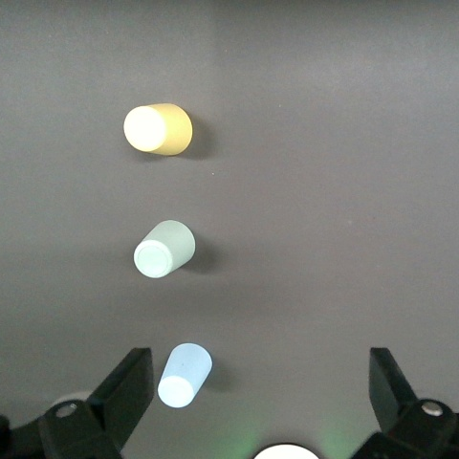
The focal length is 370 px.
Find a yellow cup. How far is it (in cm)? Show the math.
Position in the image: (159, 128)
Endpoints: (157, 104), (157, 153)
Span in pixels = 153 - 104 = 49 px
True span: about 6.3 cm
Depth = focal length * true span / span in pixels = 370 * 6.3 / 49 = 47.6 cm
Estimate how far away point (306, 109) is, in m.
0.535
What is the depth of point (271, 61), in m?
0.520
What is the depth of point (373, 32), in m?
0.504
